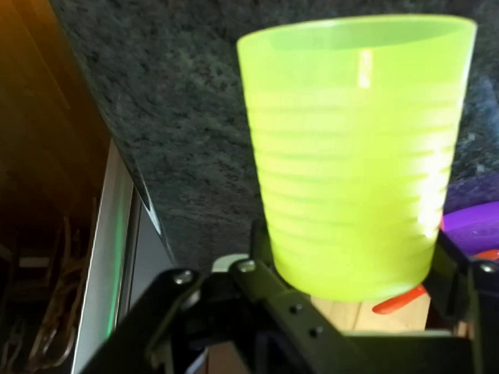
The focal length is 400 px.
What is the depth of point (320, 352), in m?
0.08
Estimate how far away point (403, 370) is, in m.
0.08
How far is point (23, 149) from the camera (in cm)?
190.3
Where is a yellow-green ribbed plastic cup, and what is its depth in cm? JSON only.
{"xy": [355, 80], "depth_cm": 9.7}
